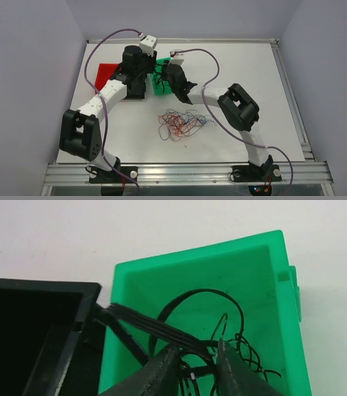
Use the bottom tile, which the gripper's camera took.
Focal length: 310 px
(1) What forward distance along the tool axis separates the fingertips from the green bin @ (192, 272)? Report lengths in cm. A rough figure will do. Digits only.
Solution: 8
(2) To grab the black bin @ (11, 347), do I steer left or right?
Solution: left
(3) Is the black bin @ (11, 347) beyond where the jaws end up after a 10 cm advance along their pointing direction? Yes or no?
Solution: No.
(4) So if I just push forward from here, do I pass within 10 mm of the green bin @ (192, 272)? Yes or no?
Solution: No.
